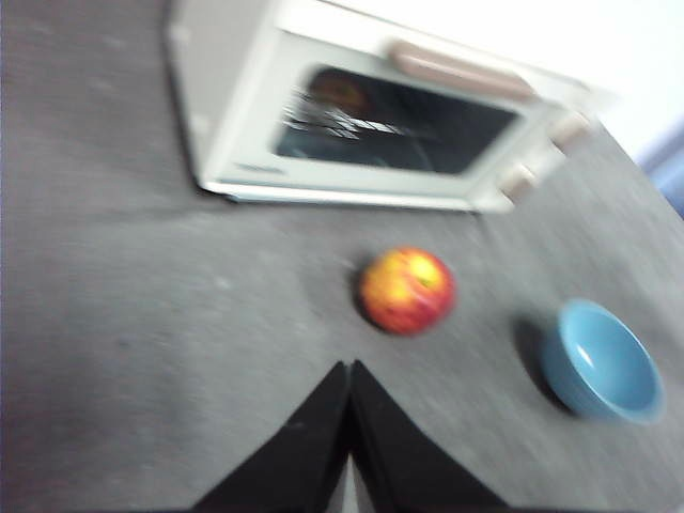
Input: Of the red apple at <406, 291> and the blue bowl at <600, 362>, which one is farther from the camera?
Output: Between the red apple at <406, 291> and the blue bowl at <600, 362>, the one that lies farther from the camera is the blue bowl.
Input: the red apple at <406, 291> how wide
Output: To fit around the red apple at <406, 291>, the fingers should spread 7.9 cm.
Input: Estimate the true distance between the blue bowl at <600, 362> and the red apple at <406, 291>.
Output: The actual distance between the blue bowl at <600, 362> and the red apple at <406, 291> is close to 26.6 cm.
